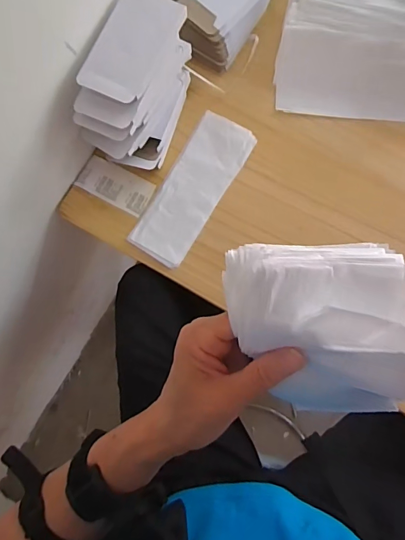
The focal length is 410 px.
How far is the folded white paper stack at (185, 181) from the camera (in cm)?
63.8
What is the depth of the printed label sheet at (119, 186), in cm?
65.5
